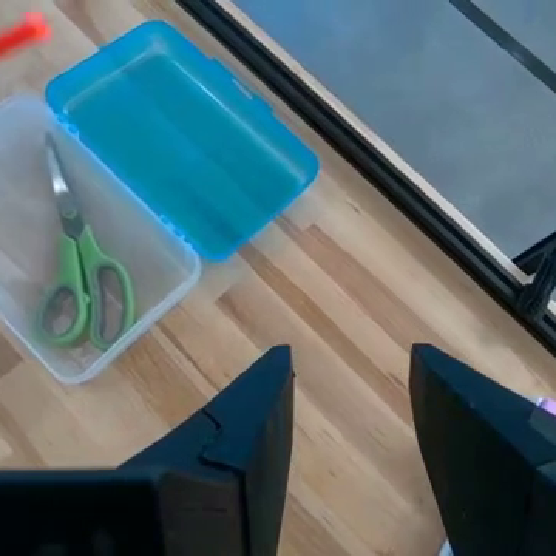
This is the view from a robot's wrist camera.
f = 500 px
The distance separating the green-handled scissors from the fingertips is 339 mm.
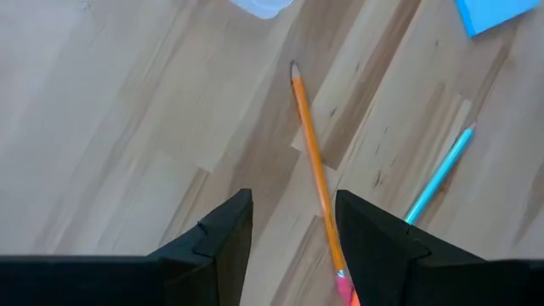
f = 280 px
The distance separating the teal pencil from the fingertips is 208 mm.
